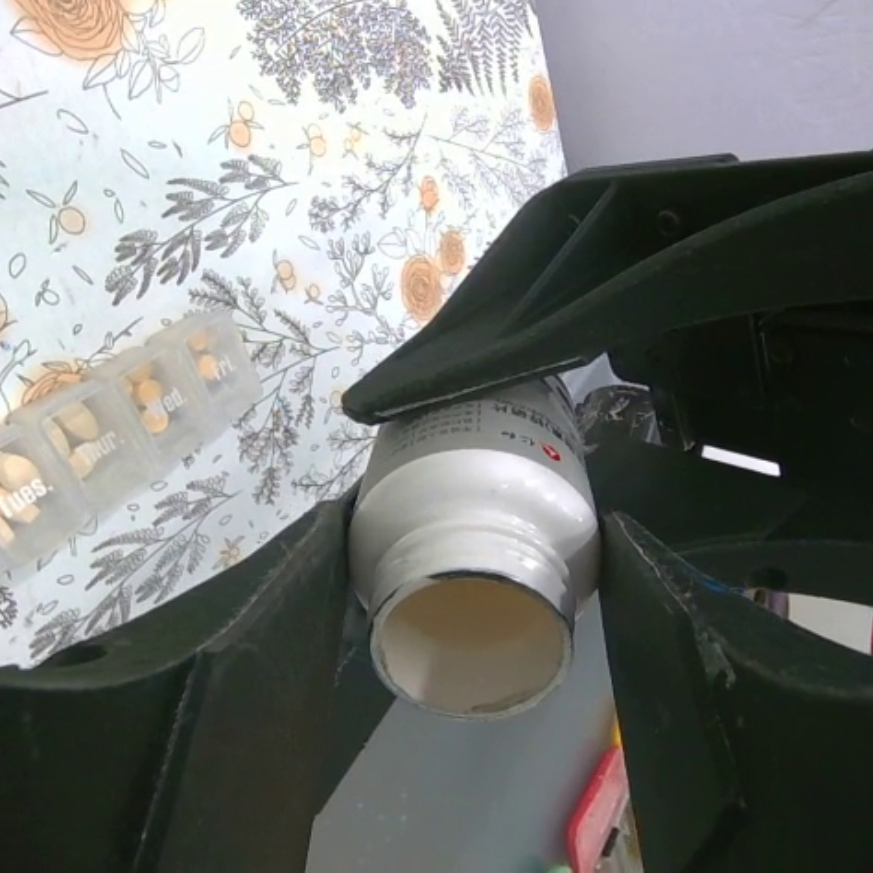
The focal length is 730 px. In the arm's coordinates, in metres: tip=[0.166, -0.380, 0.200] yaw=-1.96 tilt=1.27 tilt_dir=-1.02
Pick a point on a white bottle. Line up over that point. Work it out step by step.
White bottle: at (472, 536)
Where the gripper would land: (37, 493)
Gap right in the picture ≈ -0.025 m (measured parallel to the ground, though from here the point appears right of the landing spot)
Gap up in the picture ≈ 0.001 m
Picture right, in the arm's axes = (cos(yaw), sin(yaw)) = (cos(-1.96), sin(-1.96)) = (-0.379, -0.925)
Picture up, in the arm's axes = (-sin(yaw), cos(yaw)) = (0.925, -0.379)
Move = gap right * picture right + gap up * picture up = -0.025 * (-0.379, -0.925) + 0.001 * (0.925, -0.379) = (0.010, 0.023) m
New position = tip + move = (0.166, -0.380) + (0.010, 0.023) = (0.176, -0.357) m
Distance to move = sqrt(0.010^2 + 0.023^2) = 0.025 m
Lined up to begin with (within 0.02 m)? 0.025 >= 0.02, so no
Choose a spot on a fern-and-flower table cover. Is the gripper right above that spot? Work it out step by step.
Fern-and-flower table cover: at (297, 159)
Where the gripper would land: (37, 493)
Gap right in the picture ≈ 0.123 m
Gap up in the picture ≈ 0.149 m
Picture right, in the arm's axes = (cos(yaw), sin(yaw)) = (cos(-1.96), sin(-1.96)) = (-0.379, -0.925)
Picture up, in the arm's axes = (-sin(yaw), cos(yaw)) = (0.925, -0.379)
Move = gap right * picture right + gap up * picture up = 0.123 * (-0.379, -0.925) + 0.149 * (0.925, -0.379) = (0.091, -0.170) m
New position = tip + move = (0.166, -0.380) + (0.091, -0.170) = (0.257, -0.550) m
Distance to move = sqrt(0.091^2 + (-0.170)^2) = 0.193 m
Lined up (within 0.02 m)? 0.193 >= 0.02, so no
